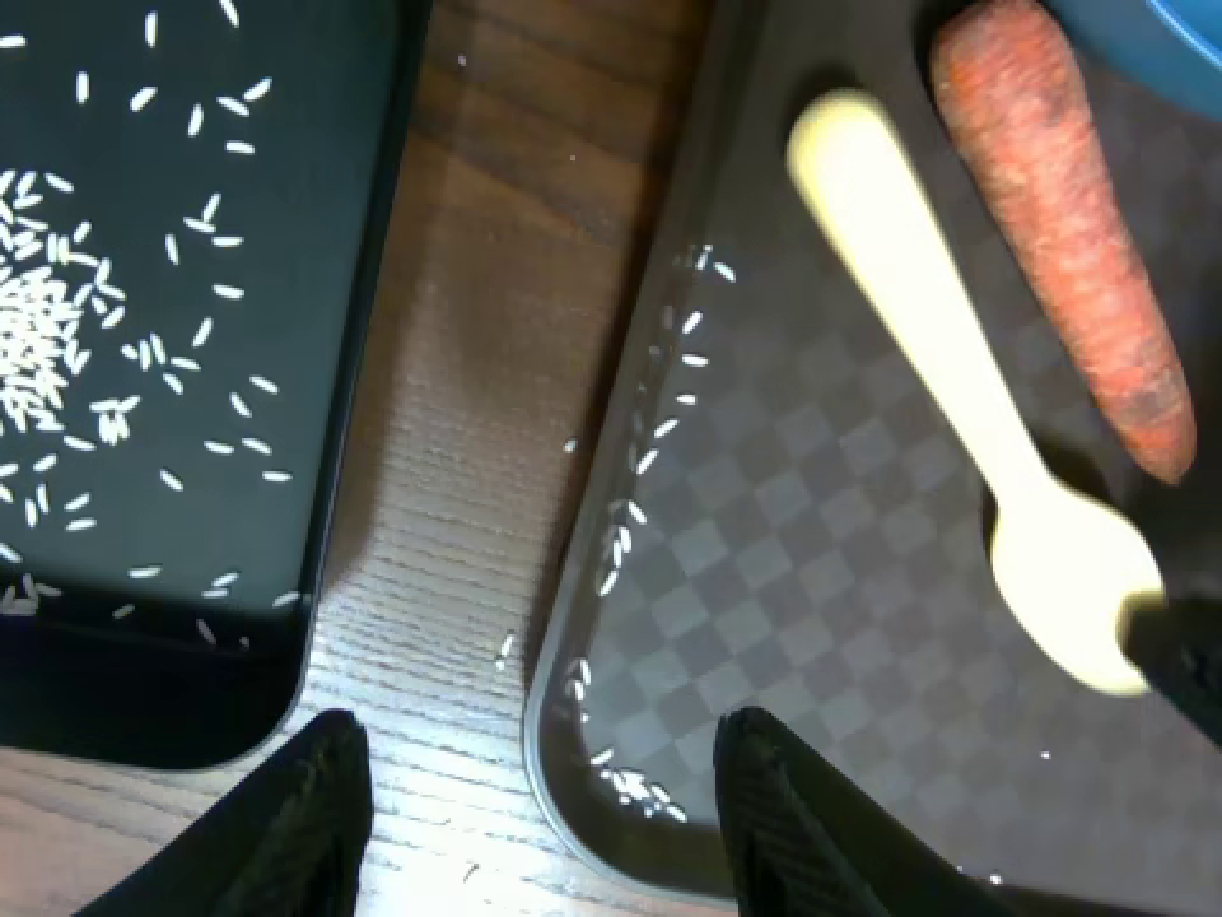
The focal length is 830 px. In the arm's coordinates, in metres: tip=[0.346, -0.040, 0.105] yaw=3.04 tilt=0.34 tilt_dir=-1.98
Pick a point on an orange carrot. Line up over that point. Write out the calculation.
Orange carrot: pixel (1006, 80)
Where the gripper would land: (484, 531)
Error right in the picture ~ 0.112 m
Error up in the picture ~ 0.104 m
Picture right, in the arm's axes = (cos(yaw), sin(yaw)) = (cos(3.04), sin(3.04)) = (-0.995, 0.101)
Picture up, in the arm's axes = (-sin(yaw), cos(yaw)) = (-0.101, -0.995)
Move = error right * picture right + error up * picture up = 0.112 * (-0.995, 0.101) + 0.104 * (-0.101, -0.995) = (-0.122, -0.092) m
Target = tip + move = (0.346, -0.040) + (-0.122, -0.092) = (0.224, -0.132) m
Distance to move = sqrt((-0.122)**2 + (-0.092)**2) = 0.153 m
Already lined up (within 0.02 m)? 0.153 >= 0.02, so no
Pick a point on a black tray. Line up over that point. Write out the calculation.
Black tray: pixel (67, 683)
Where the gripper would land: (484, 531)
Error right in the picture ~ -0.096 m
Error up in the picture ~ -0.030 m
Picture right, in the arm's axes = (cos(yaw), sin(yaw)) = (cos(3.04), sin(3.04)) = (-0.995, 0.101)
Picture up, in the arm's axes = (-sin(yaw), cos(yaw)) = (-0.101, -0.995)
Move = error right * picture right + error up * picture up = -0.096 * (-0.995, 0.101) + (-0.030) * (-0.101, -0.995) = (0.099, 0.020) m
Target = tip + move = (0.346, -0.040) + (0.099, 0.020) = (0.445, -0.020) m
Distance to move = sqrt(0.099**2 + 0.020**2) = 0.101 m
Already lined up (within 0.02 m)? 0.101 >= 0.02, so no
